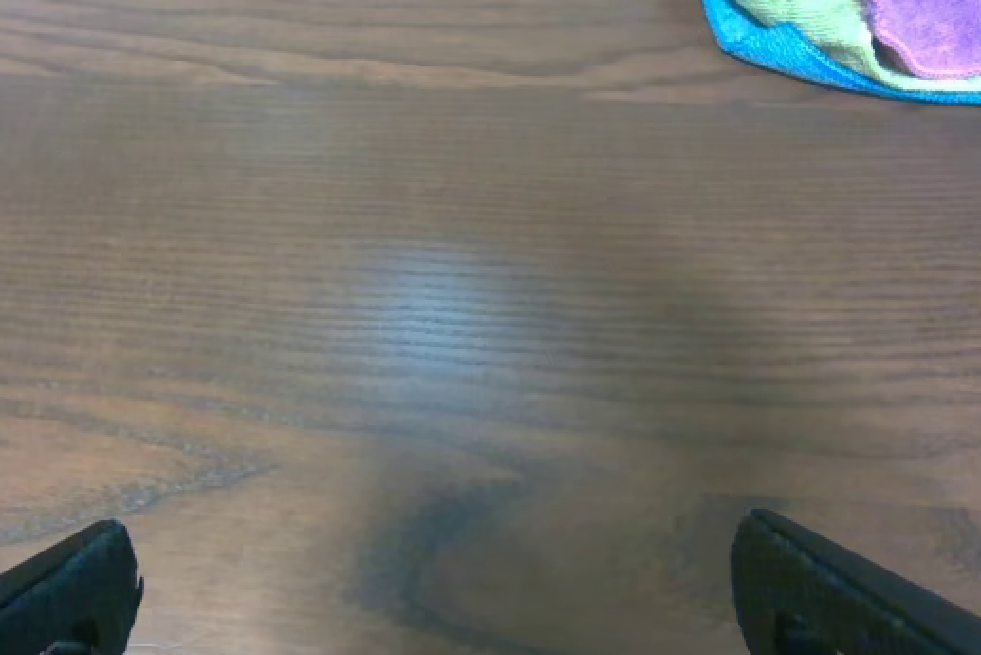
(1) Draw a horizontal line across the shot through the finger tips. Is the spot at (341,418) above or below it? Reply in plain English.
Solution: The spot at (341,418) appears above the finger tips in the shot.
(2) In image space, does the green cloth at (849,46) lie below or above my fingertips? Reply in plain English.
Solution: In the photo, the green cloth at (849,46) is above the fingertips.
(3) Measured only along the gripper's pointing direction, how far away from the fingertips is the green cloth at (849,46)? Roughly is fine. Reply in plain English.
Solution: I'd say 0.22 metres.
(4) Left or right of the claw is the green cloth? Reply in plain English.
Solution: Right, I think.
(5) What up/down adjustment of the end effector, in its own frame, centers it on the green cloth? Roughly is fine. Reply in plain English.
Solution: The green cloth is 0.08 metres up.
